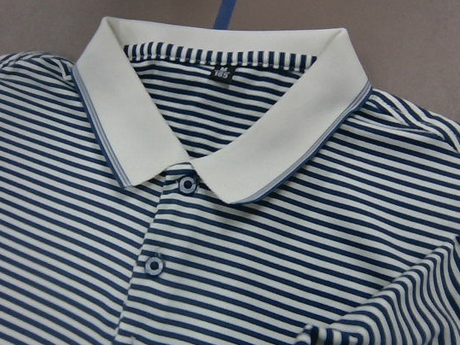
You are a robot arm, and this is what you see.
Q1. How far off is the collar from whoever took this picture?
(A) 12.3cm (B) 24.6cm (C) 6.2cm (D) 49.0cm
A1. B

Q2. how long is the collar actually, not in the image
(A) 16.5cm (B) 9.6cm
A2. A

